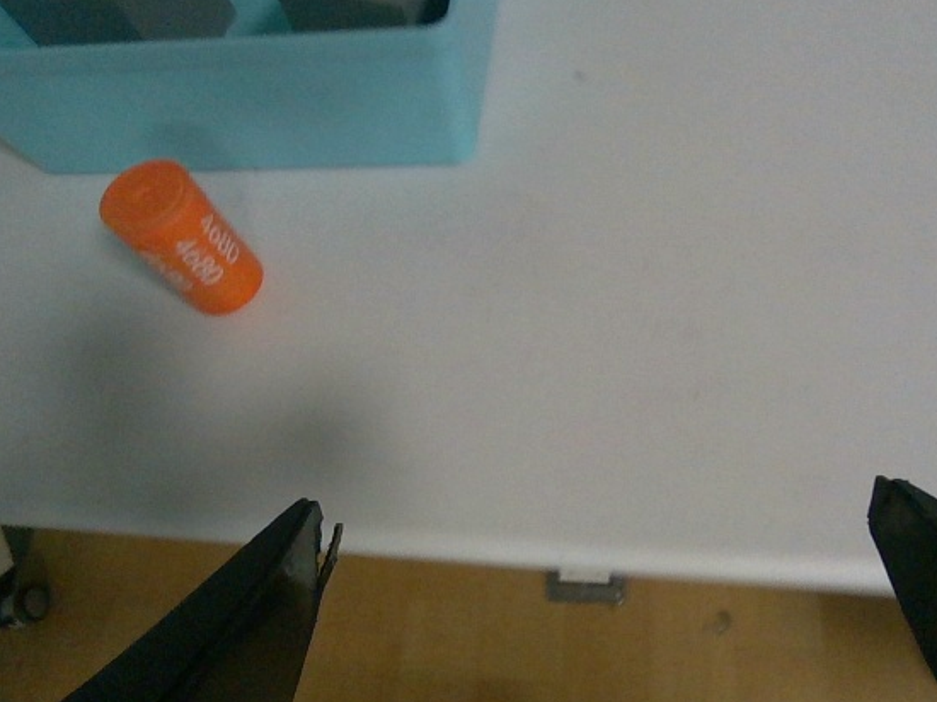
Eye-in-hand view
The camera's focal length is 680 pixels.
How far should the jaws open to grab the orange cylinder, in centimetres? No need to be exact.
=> 4 centimeters
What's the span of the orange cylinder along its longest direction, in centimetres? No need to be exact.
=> 9 centimeters
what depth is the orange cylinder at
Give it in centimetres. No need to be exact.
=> 32 centimeters
